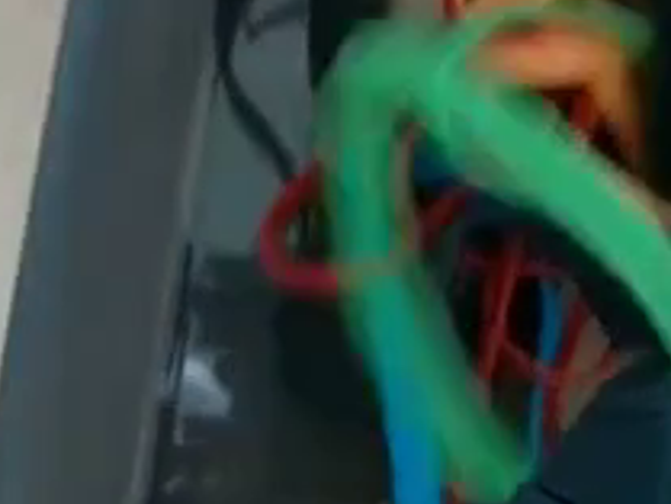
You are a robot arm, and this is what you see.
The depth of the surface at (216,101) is one hundred ninety-two millimetres.
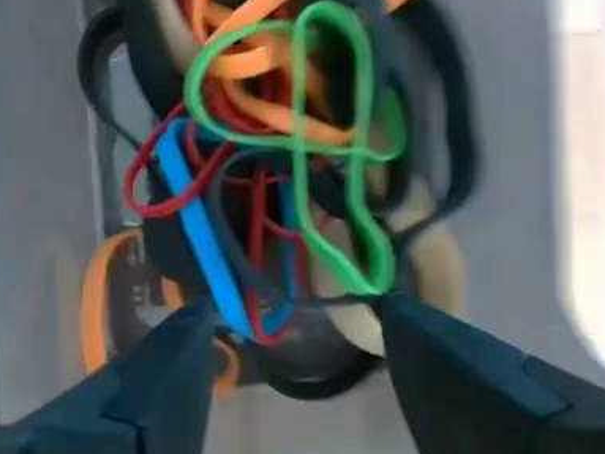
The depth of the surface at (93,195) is one hundred sixty-seven millimetres.
